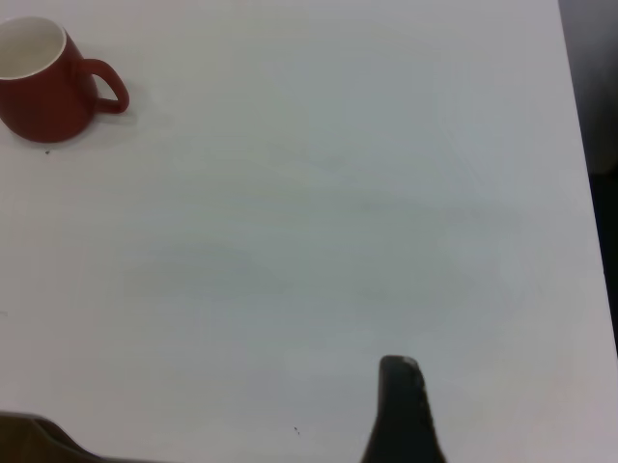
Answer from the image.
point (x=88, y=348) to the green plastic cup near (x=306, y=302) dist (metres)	not found
